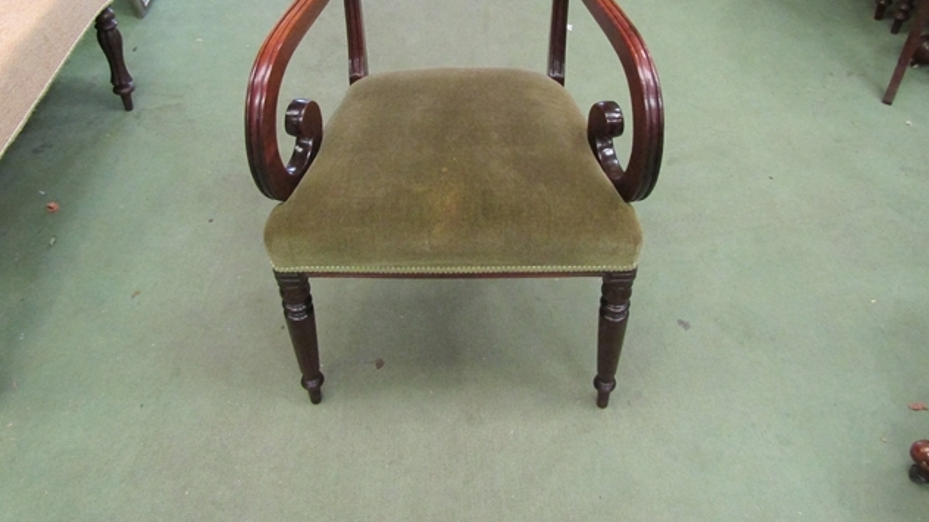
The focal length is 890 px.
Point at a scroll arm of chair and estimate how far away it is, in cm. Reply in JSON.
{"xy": [634, 71], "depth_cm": 121.7}
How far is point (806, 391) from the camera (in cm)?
152.5
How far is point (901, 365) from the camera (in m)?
1.562
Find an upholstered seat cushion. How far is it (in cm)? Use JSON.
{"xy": [453, 184], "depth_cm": 129.1}
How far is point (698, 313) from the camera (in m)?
1.653
